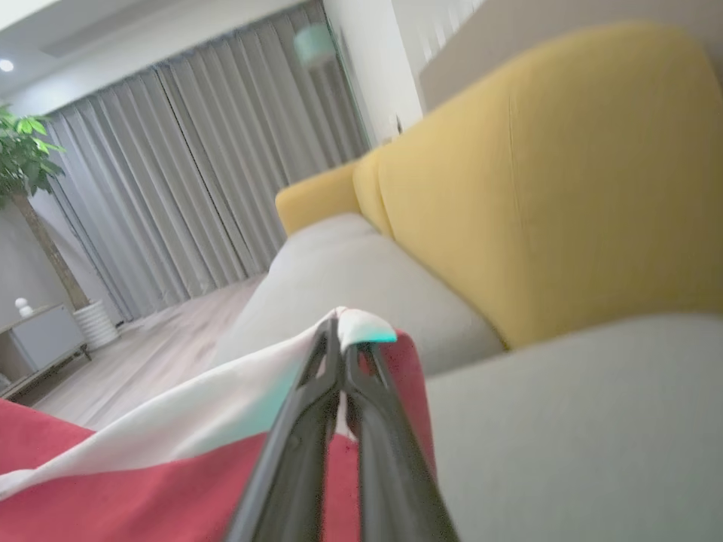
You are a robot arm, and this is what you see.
Input: Looking at this photo, what's the depth of pixel (0, 65) (metres)? Number only.
Output: 2.7
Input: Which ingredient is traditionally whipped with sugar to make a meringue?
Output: Egg whites
Input: Which is the more faraway one, the spotlight near (5, 65) or the low cabinet near (34, 339)?
Output: spotlight
Input: Compute the norm of the vector from the spotlight near (5, 65) to the low cabinet near (34, 339). [metres] Number only.
Output: 2.2
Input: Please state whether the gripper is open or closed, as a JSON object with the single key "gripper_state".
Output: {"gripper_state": "closed"}
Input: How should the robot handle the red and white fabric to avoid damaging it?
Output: It should grip the fabric gently and lift it slowly so that it does not snag or stretch.
Input: depth check: pixel (315, 262) vs pixel (522, 407), which is farther
Output: pixel (315, 262)
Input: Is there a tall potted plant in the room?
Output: Yes, a tall potted plant stands on the left side of the room.
